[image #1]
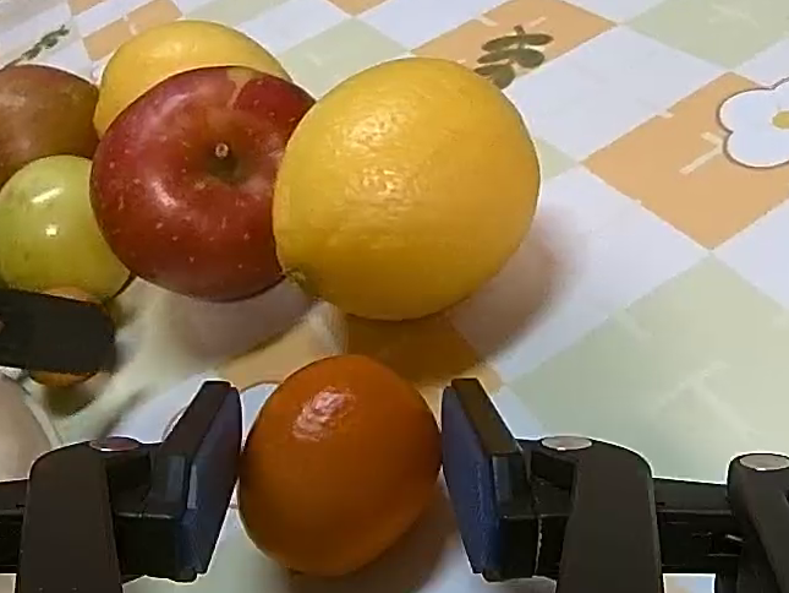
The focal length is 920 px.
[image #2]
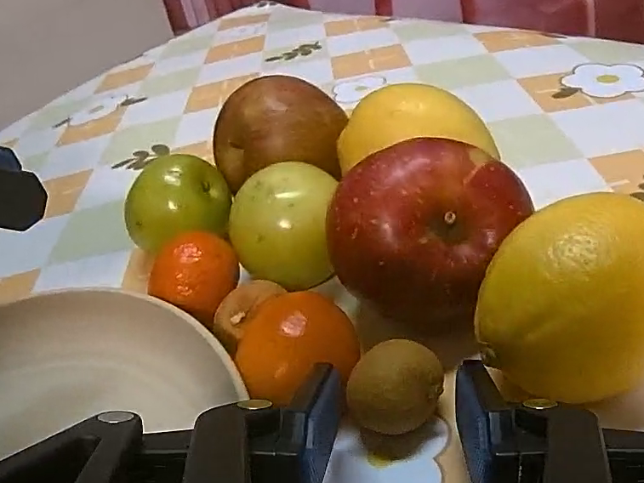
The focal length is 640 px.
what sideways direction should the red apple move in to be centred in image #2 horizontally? Left
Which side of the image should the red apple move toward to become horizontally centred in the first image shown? Right
